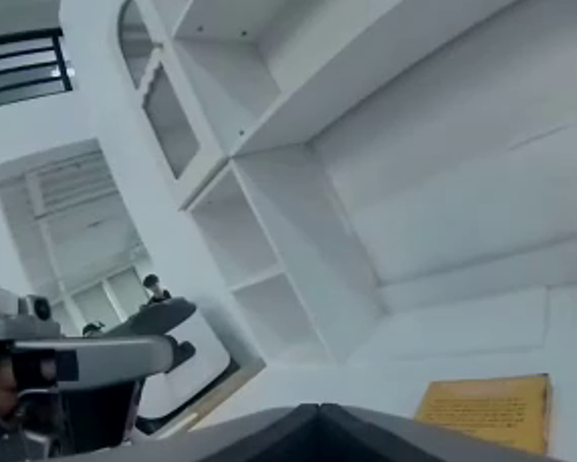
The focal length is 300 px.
### How far away from the viewer does pixel [162, 222] sit in m? Return JSON.
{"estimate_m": 1.599}

### Range to the book at [491, 408] in m? Return JSON.
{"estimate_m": 0.271}

### which is nearer, pixel [265, 454] or pixel [293, 99]
Return JSON.
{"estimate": "pixel [265, 454]"}

